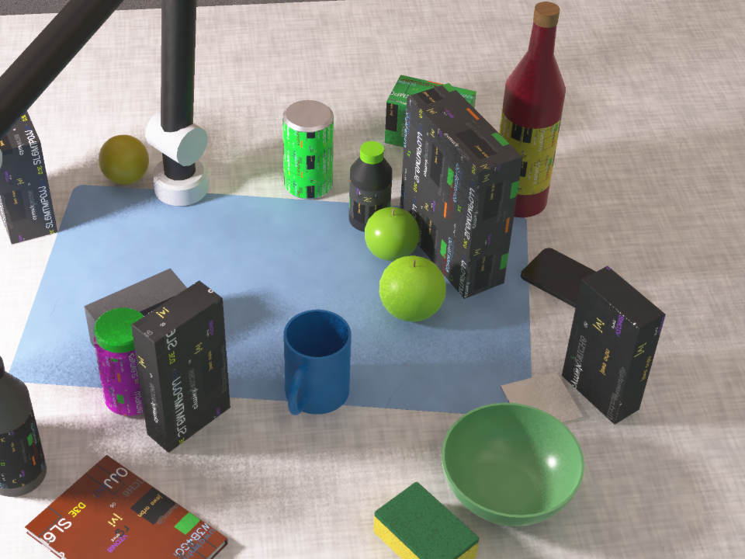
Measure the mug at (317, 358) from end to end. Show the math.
Real span ≈ 11.8 cm
Endpoints: (317, 310), (317, 414)
Span in the image = 414 - 310 = 104 px
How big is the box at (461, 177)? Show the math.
Real span ≈ 23.3 cm
Endpoints: (454, 287), (466, 101)
Span in the image = sqrt((466 - 454)^2 + (287 - 101)^2) = 186 px
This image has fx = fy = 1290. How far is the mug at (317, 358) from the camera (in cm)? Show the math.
Depth = focal length * real span / span in the image = 1290 * 11.8 / 104 = 146.4 cm
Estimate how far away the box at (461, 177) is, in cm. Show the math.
Depth = focal length * real span / span in the image = 1290 * 23.3 / 186 = 161.6 cm
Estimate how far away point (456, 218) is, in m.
1.558
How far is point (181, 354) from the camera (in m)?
1.350
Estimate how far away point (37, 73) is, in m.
1.314
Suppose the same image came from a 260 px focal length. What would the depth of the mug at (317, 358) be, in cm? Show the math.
Depth = focal length * real span / span in the image = 260 * 11.8 / 104 = 29.5 cm
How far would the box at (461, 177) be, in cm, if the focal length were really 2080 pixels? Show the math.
Depth = focal length * real span / span in the image = 2080 * 23.3 / 186 = 260.6 cm
